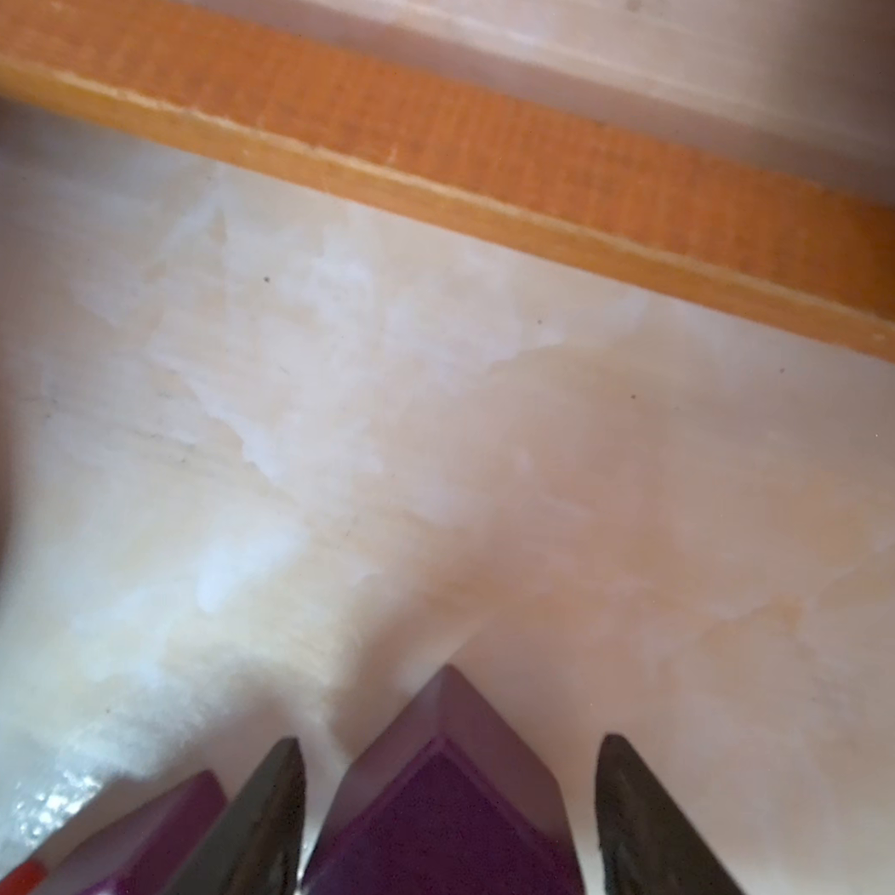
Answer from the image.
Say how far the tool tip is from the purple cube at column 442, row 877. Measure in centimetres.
Estimated at 1.9 cm.
